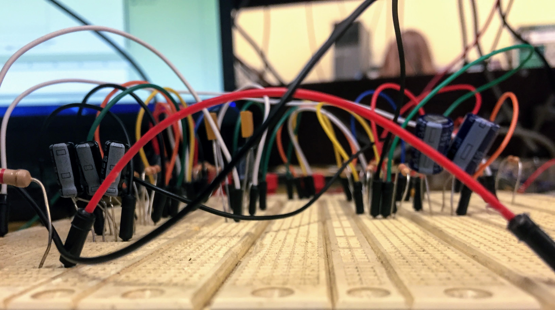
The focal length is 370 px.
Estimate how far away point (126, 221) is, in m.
0.095
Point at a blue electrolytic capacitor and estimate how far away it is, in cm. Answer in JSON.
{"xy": [472, 142], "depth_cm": 10.9}
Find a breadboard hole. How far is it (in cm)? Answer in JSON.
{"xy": [468, 293], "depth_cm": 6.1}
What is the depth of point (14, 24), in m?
0.156
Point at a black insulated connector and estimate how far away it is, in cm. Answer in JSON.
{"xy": [77, 235], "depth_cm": 7.6}
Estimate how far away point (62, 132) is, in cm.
14.5
